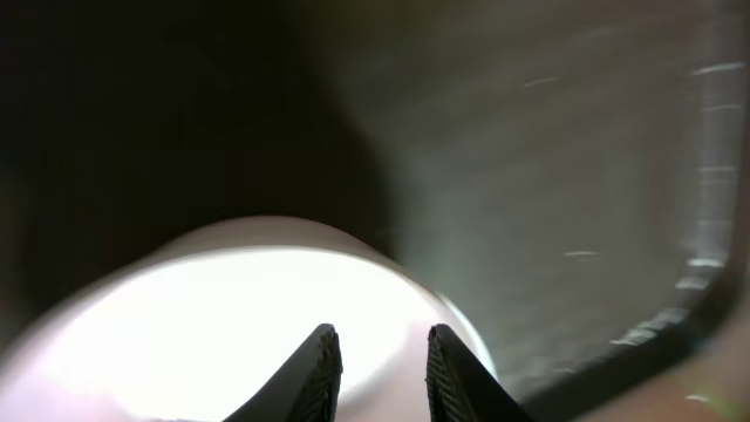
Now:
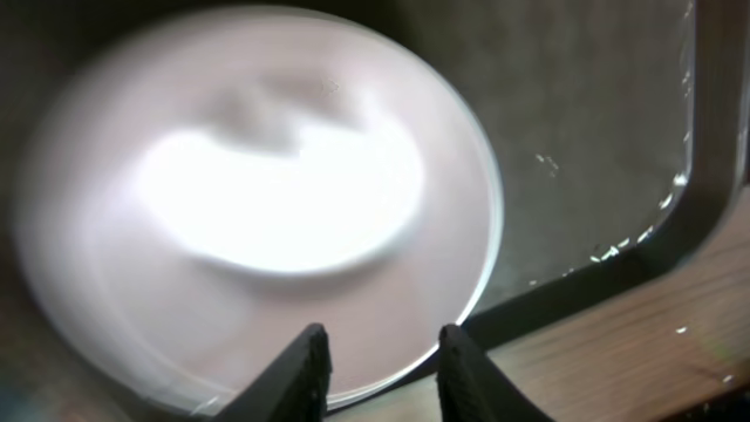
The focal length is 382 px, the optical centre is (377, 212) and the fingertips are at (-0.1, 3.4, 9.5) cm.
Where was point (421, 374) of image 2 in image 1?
out of view
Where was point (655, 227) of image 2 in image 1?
[675, 307]
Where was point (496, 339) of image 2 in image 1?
out of view
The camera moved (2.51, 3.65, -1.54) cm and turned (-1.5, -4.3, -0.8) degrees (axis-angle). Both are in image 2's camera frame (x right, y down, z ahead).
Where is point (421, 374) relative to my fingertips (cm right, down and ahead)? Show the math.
Match in image 1: out of view, so can't triangulate
Estimated depth ≈ 18.9 cm
Right of the camera = (x - centre x) × depth / focal length = (421 - 377) × 18.9 / 382 = 2.2 cm
Down from the camera = (y - centre y) × depth / focal length = (374 - 212) × 18.9 / 382 = 8.0 cm
From the fingertips = (right, down, depth) - fingertips = (2.2, 8.0, 18.9) - (-0.1, 3.4, 9.5) = (2.3, 4.6, 9.4) cm
Would the fingertips close on that exact spot? no
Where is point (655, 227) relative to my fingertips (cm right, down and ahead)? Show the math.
Match in image 1: (675, 307)
Lens distortion: small
With the camera's turn undone = (675, 307) rotated by (1.5, 4.3, 0.8) degrees = (720, 307)
Shift in y = 307 - 227 = 80 px
Pixels from centre = 307 - 212 = 95 px
Depth = (focal length × move down - pixels from centre × move ahead) / shift = (382 × 3.65 - 95 × (-1.54)) / 80 = (1394.3 - (-146.3)) / 80 = 1540.6 / 80 = 19.3 cm
Right of the camera ≈ 14.3 cm
Down from the camera ≈ 0.8 cm
From the fingertips = (right, down, depth) - fingertips = (14.3, 0.8, 19.3) - (-0.1, 3.4, 9.5) = (14.4, -2.6, 9.8) cm
Would the fingertips close on that exact spot? no
